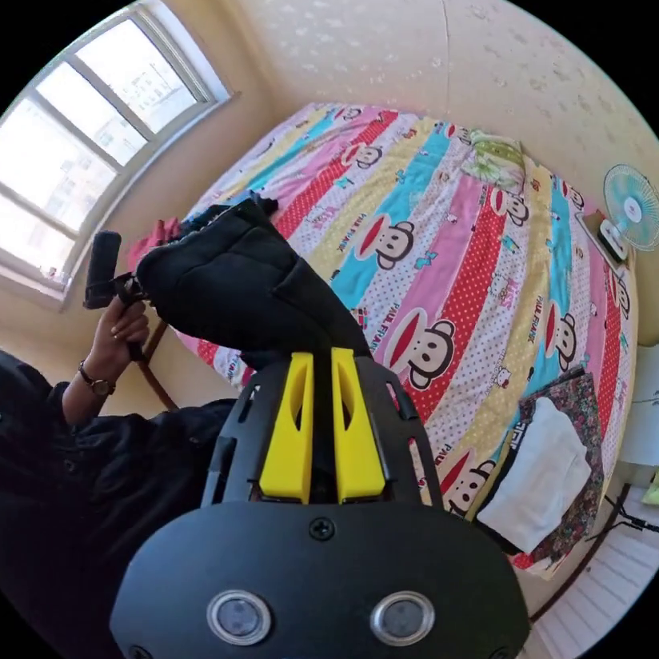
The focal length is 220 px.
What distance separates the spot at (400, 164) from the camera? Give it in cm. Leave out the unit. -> 73.7
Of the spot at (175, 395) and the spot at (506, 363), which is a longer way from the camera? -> spot at (175, 395)
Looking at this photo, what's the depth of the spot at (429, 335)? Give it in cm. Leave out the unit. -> 54.0
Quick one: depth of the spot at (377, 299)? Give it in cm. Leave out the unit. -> 60.0
